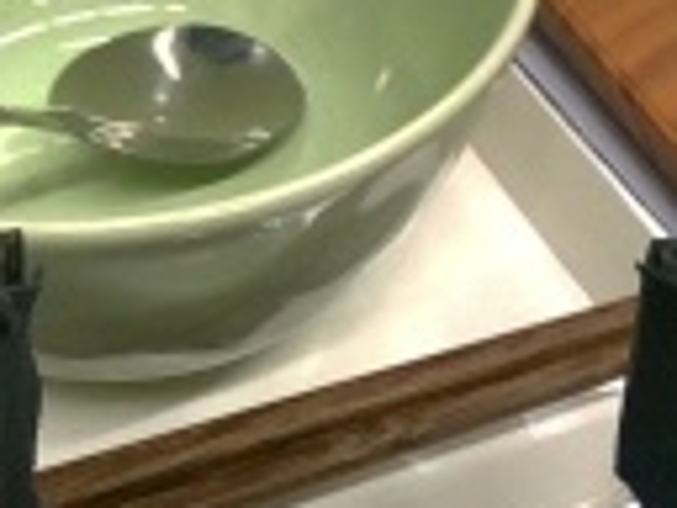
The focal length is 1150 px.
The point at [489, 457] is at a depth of 18 centimeters.
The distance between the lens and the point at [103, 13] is 21 centimeters.
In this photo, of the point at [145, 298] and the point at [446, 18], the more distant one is the point at [446, 18].
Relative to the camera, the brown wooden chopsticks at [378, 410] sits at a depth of 16 centimeters.
